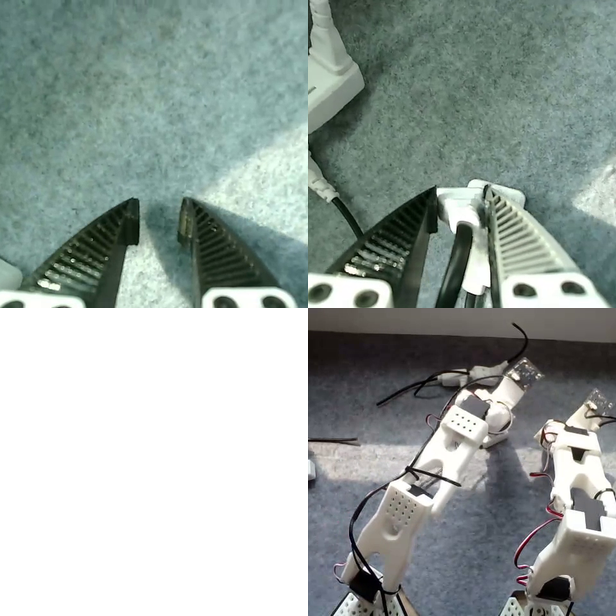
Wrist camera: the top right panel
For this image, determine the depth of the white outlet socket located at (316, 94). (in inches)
Roughly 6 in.

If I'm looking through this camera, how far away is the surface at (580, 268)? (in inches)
Roughly 6 in.

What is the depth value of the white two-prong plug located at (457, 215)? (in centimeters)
Roughly 12 cm.

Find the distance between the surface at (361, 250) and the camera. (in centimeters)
Roughly 9 cm.

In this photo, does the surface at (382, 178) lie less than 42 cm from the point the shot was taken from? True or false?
True.

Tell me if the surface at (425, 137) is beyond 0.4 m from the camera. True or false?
False.

